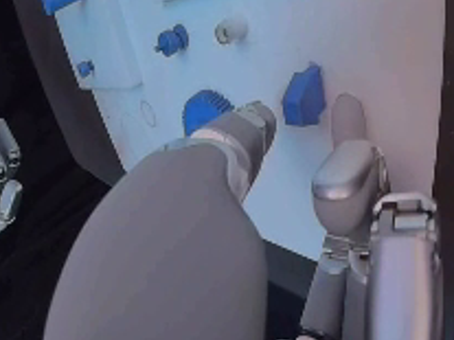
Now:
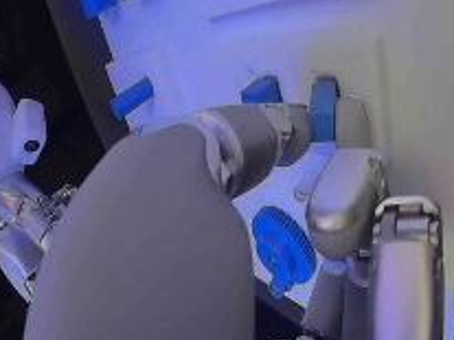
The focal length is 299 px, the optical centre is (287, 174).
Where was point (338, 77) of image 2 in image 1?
out of view
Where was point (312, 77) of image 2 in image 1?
out of view
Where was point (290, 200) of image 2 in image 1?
[219, 75]
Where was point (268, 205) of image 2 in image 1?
[198, 92]
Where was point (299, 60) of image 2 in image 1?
out of view
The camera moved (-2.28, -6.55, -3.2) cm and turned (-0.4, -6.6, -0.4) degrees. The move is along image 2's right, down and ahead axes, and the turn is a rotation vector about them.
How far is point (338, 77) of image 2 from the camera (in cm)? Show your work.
Same point in image 1: out of view, so can't triangulate
Depth: about 13.3 cm
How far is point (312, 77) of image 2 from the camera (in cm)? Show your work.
Same point in image 1: out of view, so can't triangulate
Depth: about 14.1 cm
